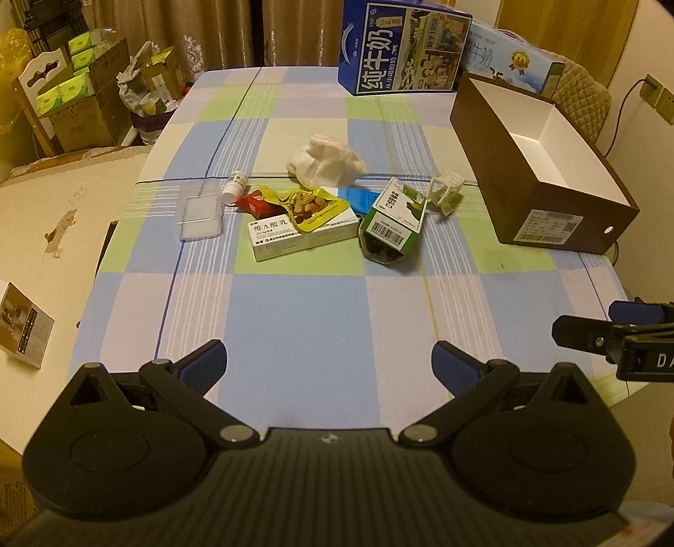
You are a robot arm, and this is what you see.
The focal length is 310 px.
The spot at (386, 101) — depth? Give it in mm. Just the number. 601
Please tell me the depth of the matt woven checked tablecloth at pixel (303, 312) as seen from the camera. Give it in mm. Just the number. 323
Find the real distance, not the image one, between the matt woven checked tablecloth at pixel (303, 312) and the yellow snack pouch at pixel (312, 208). Give it in mm. Just the number. 122
Which one's further back, the yellow snack pouch at pixel (312, 208) or the spot at (312, 26)? spot at (312, 26)
Need depth of the spot at (318, 314) from the camera. Give it in mm. Just the number. 322
